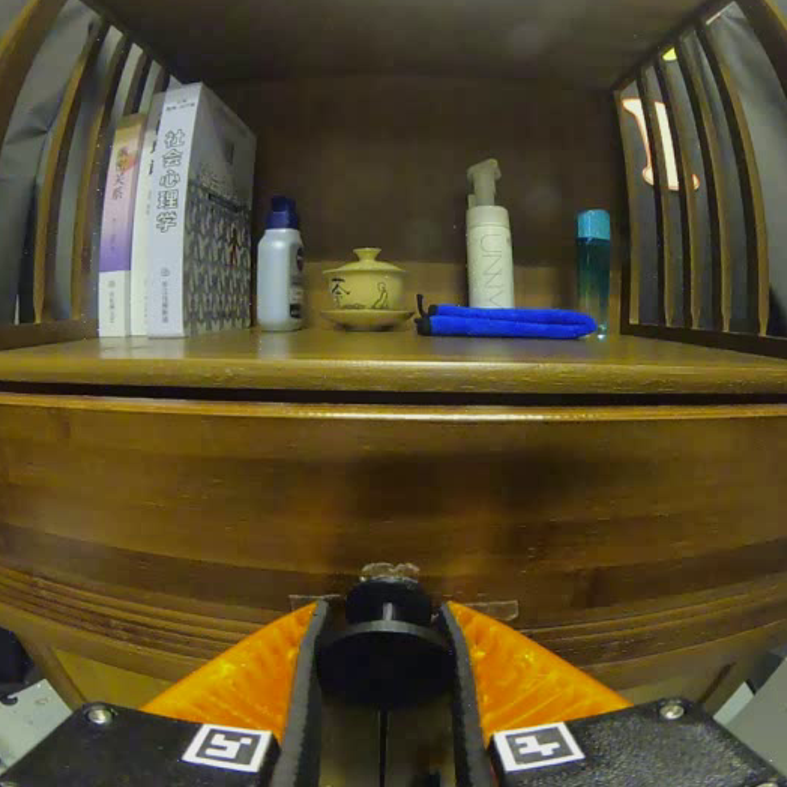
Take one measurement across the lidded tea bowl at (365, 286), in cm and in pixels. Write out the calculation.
True size: about 6.8 cm
Opposite edges: (326, 289), (404, 289)
Size in pixels = 404 - 326 = 78 px
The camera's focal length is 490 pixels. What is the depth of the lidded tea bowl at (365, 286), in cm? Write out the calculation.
Depth = focal length * true size / size in pixels = 490 * 6.8 / 78 = 42.7 cm
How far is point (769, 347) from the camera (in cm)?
26.5
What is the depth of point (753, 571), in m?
0.155
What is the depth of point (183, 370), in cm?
20.1
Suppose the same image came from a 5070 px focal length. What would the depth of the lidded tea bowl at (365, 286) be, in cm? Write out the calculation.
Depth = focal length * true size / size in pixels = 5070 * 6.8 / 78 = 442.0 cm
